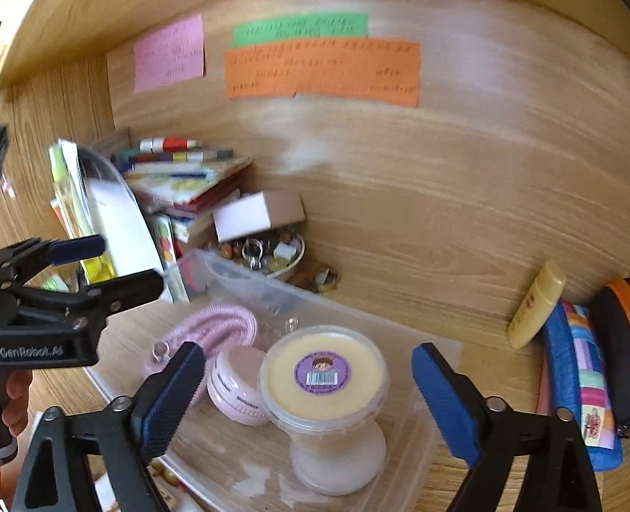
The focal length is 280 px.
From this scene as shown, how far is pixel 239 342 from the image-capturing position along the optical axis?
0.23 metres

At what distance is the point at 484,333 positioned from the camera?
0.27 metres

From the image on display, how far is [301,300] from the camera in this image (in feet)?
0.71

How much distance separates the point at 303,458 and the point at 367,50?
12.78 inches

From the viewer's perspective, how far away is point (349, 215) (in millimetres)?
299

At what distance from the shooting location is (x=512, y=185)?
21.0 cm

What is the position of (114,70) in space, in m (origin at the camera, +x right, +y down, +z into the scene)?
(-0.322, -0.313, 0.287)

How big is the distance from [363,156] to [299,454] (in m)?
0.26

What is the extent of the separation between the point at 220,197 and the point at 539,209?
0.34 metres

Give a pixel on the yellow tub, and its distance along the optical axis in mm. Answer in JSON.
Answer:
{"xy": [323, 380], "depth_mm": 129}

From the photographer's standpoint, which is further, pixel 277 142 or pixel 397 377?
pixel 277 142

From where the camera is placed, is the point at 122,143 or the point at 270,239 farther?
the point at 122,143

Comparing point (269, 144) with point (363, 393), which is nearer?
point (363, 393)

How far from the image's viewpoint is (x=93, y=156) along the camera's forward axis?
0.18 m

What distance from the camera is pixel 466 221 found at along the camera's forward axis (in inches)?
9.82

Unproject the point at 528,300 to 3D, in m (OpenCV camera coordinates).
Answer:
(0.226, 0.043, 0.226)

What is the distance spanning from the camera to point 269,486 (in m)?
0.15

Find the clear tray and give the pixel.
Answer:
(423, 450)

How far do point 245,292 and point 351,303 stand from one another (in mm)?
124
